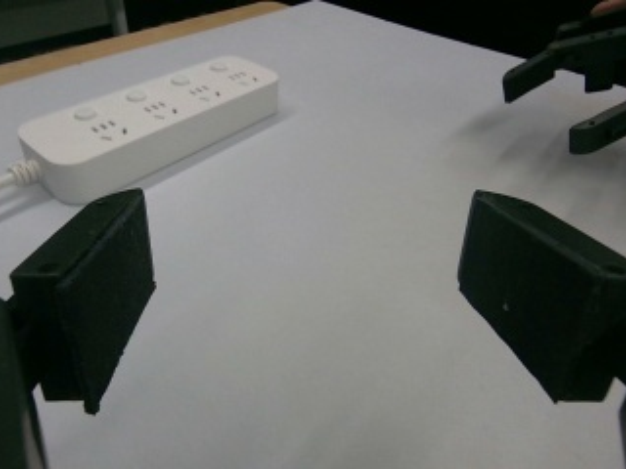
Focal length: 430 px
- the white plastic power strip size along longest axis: 19.1 cm
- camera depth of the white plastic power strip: 27.0 cm
